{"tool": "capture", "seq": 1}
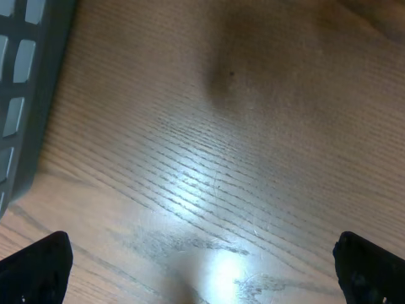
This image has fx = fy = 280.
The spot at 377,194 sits 19.8 cm from the camera.
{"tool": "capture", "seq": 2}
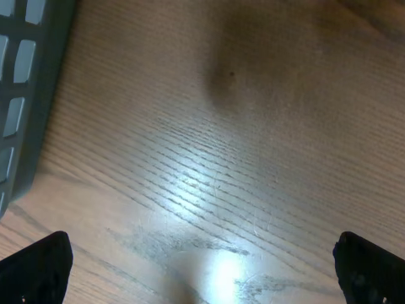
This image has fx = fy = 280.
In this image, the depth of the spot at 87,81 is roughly 21.2 cm.
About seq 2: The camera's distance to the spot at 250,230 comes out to 22.0 cm.
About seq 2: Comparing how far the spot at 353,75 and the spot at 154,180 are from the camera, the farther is the spot at 154,180.
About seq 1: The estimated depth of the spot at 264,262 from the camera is 22.5 cm.
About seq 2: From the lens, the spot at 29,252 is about 7.8 cm away.
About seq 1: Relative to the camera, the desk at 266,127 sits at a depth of 20.1 cm.
